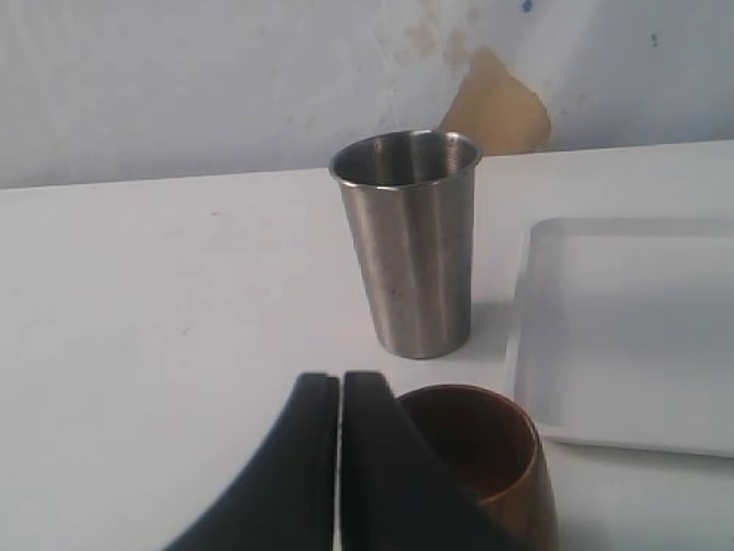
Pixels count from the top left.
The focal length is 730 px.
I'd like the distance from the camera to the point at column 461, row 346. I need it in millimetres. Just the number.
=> 446
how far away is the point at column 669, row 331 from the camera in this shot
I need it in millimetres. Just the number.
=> 438
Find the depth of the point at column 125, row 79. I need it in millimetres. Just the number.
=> 755
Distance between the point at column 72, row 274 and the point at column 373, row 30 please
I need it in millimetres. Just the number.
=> 368
